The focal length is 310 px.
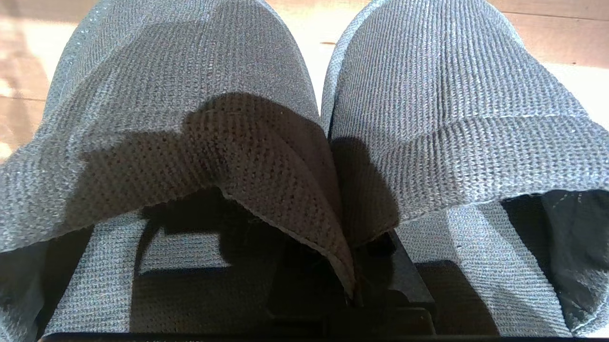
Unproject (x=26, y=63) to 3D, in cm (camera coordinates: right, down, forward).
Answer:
(-45.1, -17.3, 49.1)

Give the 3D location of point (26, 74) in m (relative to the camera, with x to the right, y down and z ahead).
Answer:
(-0.454, -0.157, 0.495)

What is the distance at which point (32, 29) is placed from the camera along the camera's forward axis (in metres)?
0.480

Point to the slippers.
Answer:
[304,123]

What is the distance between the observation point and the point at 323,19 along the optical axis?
476mm

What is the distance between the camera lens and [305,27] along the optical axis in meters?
0.479

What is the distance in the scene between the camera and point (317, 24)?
1.568ft

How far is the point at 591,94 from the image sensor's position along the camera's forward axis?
49.5 cm

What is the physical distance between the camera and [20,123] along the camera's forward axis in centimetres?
51.1

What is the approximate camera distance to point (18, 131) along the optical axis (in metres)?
0.513

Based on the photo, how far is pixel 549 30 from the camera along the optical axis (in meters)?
0.477
